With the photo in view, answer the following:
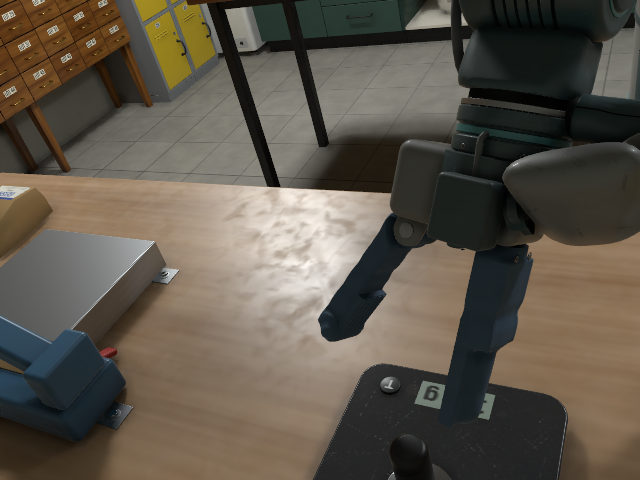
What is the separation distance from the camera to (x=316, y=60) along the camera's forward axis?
12.502 ft

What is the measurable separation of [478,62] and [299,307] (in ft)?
1.246

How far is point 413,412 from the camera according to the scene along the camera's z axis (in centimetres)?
48.1

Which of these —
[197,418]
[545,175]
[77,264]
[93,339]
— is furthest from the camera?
[77,264]

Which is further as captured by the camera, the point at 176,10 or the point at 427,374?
the point at 176,10

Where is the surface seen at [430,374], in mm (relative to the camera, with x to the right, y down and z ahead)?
(94, 114, 507)

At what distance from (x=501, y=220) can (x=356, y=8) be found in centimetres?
357.9

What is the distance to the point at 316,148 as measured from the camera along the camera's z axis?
2.862 meters

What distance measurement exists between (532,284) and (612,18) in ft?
1.111

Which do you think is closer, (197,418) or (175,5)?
(197,418)

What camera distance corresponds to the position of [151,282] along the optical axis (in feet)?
2.417

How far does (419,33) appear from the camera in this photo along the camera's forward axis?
361.7cm

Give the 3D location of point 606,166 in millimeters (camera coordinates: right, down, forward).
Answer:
(124, -32, 258)

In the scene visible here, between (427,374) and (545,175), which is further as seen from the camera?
(427,374)

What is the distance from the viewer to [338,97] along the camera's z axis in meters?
3.276

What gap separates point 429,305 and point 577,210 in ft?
1.081

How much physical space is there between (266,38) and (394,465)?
12.906 feet

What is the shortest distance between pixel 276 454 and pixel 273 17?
12.329 ft

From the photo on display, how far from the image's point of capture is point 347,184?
2.540 metres

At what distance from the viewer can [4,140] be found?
3301 millimetres

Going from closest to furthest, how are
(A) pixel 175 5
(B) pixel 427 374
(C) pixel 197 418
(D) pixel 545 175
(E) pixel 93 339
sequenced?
1. (D) pixel 545 175
2. (B) pixel 427 374
3. (C) pixel 197 418
4. (E) pixel 93 339
5. (A) pixel 175 5

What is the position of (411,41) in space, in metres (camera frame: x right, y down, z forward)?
(0.563, -1.221, 3.670)

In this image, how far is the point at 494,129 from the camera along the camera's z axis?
0.304 metres
